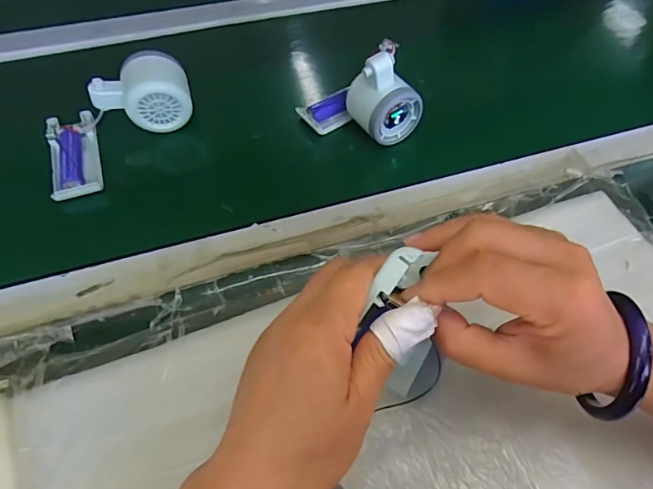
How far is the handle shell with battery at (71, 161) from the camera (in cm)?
43.0
